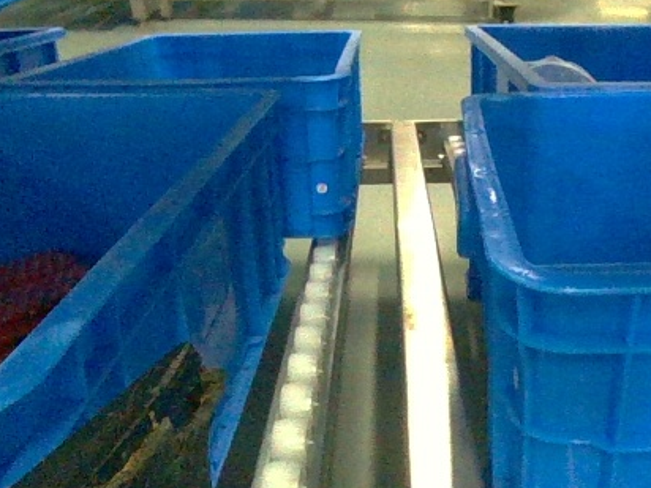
**Question:** For the fingers to point straight at the ribbed blue crate at (628,365), how much horizontal and vertical travel is needed? No need to be exact. Spell it out.
**Answer:** seventy millimetres to the right / ninety-six millimetres down

**Question:** What's the approach-axis offset to the ribbed blue crate at (628,365) from the fingertips? No need to be exact. Spell it out.
**Answer:** ninety-nine millimetres

